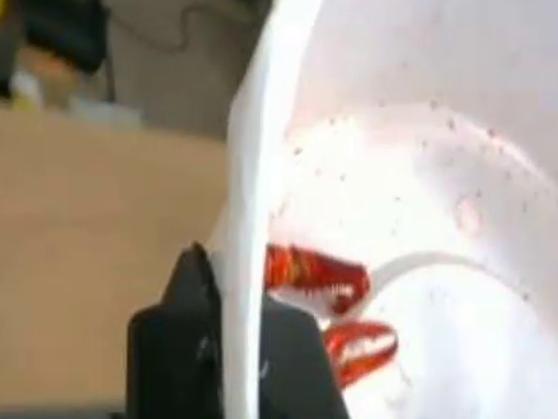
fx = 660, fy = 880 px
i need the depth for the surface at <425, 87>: 223 mm
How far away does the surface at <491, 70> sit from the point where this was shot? 226 mm
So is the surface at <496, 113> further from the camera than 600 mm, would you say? no
